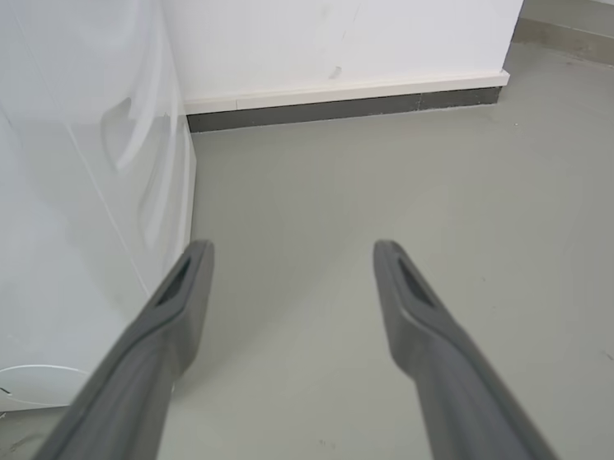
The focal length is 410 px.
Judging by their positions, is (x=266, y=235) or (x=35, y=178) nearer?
(x=35, y=178)

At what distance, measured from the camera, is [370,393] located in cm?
48.9

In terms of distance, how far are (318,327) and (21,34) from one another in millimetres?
449

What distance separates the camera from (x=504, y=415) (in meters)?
0.065

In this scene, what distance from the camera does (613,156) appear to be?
2.590 ft

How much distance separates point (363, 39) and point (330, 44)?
0.209ft

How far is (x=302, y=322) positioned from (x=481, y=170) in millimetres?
458

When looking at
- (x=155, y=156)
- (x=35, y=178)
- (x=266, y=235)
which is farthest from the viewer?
(x=266, y=235)

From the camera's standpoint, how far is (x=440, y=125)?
2.873 ft

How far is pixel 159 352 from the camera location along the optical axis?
7.8cm

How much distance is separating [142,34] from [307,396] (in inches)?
19.08

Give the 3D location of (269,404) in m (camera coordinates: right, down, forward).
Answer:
(-0.045, 0.208, 0.481)

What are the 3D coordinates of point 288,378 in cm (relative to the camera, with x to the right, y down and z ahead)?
(-2.3, 18.5, 50.3)

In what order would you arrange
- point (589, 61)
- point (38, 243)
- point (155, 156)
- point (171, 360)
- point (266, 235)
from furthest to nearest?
1. point (589, 61)
2. point (266, 235)
3. point (155, 156)
4. point (38, 243)
5. point (171, 360)

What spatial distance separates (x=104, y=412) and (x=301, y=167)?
742 millimetres

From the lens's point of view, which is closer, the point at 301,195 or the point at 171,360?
the point at 171,360

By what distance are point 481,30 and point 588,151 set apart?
31.3cm

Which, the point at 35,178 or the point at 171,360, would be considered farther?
the point at 35,178

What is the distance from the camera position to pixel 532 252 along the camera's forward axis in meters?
0.633

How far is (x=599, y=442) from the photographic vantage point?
0.444 m

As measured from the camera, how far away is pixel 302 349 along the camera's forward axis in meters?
0.530

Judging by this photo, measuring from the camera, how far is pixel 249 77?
80.9 cm

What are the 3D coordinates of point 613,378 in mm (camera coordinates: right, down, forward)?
(367, 179, 494)
